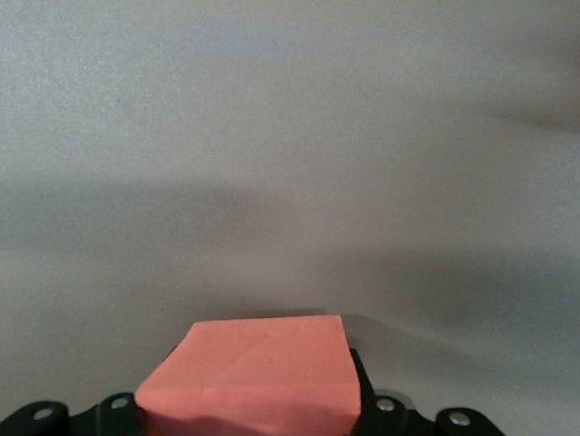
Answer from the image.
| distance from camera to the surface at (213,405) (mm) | 100 |
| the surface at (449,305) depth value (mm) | 170 |
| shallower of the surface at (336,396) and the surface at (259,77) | surface at (336,396) |
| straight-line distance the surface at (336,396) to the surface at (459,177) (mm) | 108 |
